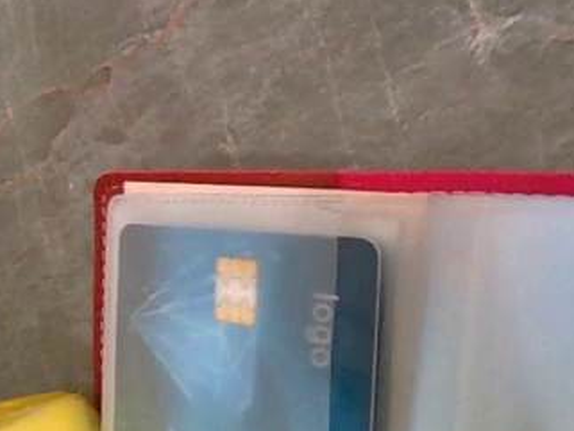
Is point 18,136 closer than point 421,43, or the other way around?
point 421,43

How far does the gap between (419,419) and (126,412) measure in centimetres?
5.9

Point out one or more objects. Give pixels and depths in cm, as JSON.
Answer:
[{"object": "desk", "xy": [263, 2], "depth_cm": 13.1}, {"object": "blue card", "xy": [245, 394], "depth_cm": 11.2}]

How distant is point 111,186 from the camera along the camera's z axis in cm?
15.2

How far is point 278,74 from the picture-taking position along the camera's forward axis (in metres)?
0.128

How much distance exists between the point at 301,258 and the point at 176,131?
0.158ft

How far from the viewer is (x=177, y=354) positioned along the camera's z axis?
0.122 meters

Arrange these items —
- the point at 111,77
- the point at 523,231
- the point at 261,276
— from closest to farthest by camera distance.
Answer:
the point at 523,231, the point at 261,276, the point at 111,77

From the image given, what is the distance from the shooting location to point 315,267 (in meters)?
0.107

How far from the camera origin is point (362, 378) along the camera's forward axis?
0.334ft

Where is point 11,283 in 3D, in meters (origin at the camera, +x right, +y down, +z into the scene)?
(-0.067, 0.017, 0.171)

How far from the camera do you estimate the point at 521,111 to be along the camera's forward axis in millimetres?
102

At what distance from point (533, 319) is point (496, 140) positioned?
0.095 ft

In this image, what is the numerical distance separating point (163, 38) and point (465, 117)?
2.71 inches

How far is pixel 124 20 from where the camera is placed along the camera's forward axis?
0.153 meters

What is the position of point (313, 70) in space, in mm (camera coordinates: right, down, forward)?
(5, -25, 124)

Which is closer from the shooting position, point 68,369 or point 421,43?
point 421,43

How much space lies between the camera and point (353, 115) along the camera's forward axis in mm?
118
